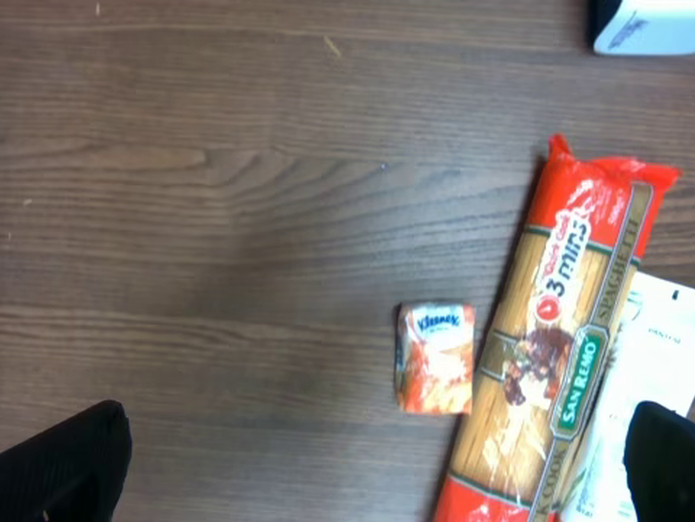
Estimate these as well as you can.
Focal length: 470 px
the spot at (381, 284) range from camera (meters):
0.348
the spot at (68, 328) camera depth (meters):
0.357
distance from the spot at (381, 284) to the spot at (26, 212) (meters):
0.268
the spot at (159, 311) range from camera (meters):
0.354
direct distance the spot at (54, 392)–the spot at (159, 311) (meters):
0.101
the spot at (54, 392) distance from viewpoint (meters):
0.358
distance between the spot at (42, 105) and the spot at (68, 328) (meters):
0.166
